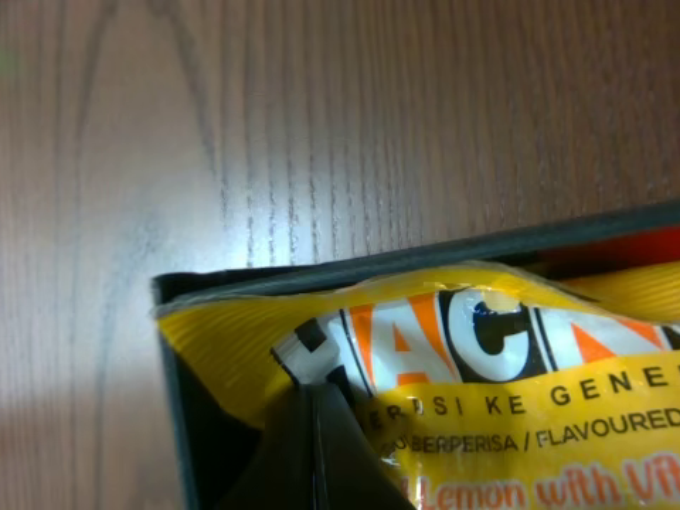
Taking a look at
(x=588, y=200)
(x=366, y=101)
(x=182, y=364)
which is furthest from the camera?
(x=366, y=101)

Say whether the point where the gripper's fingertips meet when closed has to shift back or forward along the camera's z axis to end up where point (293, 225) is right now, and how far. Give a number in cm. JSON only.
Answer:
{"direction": "forward", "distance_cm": 6.4}

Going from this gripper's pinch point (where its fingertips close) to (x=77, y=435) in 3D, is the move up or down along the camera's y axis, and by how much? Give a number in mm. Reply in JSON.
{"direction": "down", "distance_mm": 46}

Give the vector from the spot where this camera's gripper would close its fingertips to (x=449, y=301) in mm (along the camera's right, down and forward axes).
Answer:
(30, -25, 2)

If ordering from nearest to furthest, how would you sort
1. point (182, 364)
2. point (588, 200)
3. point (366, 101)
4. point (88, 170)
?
point (182, 364) → point (588, 200) → point (366, 101) → point (88, 170)

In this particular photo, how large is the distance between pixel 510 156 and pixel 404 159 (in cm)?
3.1

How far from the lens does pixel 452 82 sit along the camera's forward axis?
141 millimetres

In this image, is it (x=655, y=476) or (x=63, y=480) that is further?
(x=63, y=480)

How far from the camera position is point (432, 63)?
143 mm

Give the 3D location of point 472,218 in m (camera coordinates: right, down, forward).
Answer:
(0.039, -0.011, 0.139)

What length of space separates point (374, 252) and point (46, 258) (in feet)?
0.510

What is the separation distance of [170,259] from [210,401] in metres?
0.105

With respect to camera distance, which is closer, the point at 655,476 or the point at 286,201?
the point at 655,476

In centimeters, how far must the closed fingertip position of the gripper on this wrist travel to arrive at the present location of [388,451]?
1.8

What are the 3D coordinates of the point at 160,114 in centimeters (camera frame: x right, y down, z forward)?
(-7.2, -5.7, 17.8)

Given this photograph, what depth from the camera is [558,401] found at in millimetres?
95

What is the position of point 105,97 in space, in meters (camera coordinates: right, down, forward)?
(-0.101, -0.068, 0.189)

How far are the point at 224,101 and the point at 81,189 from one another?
0.080 meters

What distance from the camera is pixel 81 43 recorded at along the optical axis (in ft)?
0.636

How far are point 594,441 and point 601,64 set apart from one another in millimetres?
97

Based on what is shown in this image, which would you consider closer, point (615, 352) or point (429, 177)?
point (615, 352)

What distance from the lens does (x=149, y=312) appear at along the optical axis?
0.181 metres

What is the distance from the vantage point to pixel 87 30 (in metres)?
0.193

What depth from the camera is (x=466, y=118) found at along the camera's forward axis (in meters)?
0.139

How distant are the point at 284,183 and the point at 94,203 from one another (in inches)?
3.63

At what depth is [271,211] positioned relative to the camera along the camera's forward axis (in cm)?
16.2

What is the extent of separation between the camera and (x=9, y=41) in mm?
211
